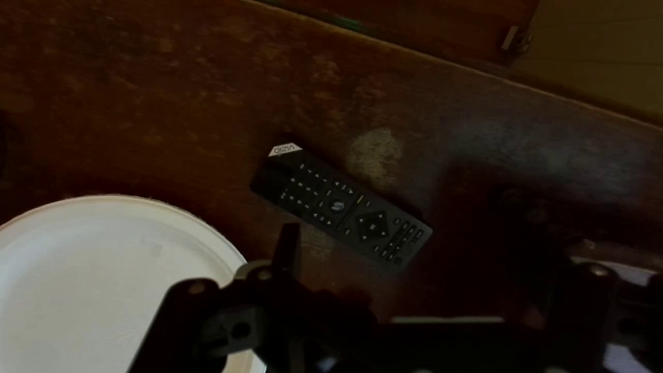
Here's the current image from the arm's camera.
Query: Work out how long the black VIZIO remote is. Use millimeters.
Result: 160 mm
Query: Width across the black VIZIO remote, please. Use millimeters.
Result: 53 mm
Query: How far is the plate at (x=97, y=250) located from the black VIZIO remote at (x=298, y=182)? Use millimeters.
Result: 189 mm
